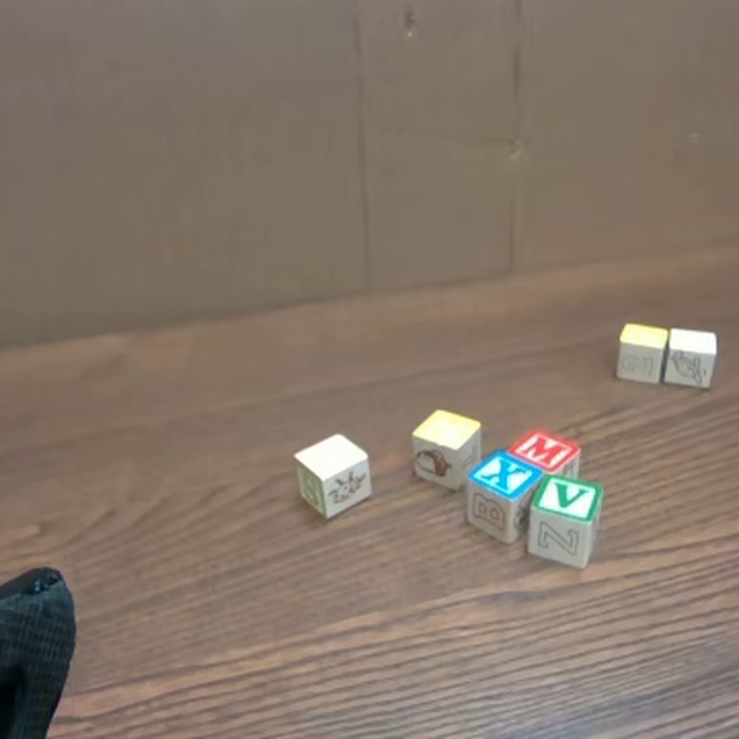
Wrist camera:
How far away does the whitish block at 333,460 sit from the point where this was shot, in centimetres? A rough figure will do. Just the number. 36
How far does the small red-framed wooden cube at 542,450 sit to either side of the jaws, in centimetres? A rough figure will do. Just the number. Count right as positive. 7
quick check: the whitish block at 333,460 left or right of the tool tip left
What's the depth of the small red-framed wooden cube at 542,450 in this frame, in centimetres? A rough figure will do. Just the number. 36
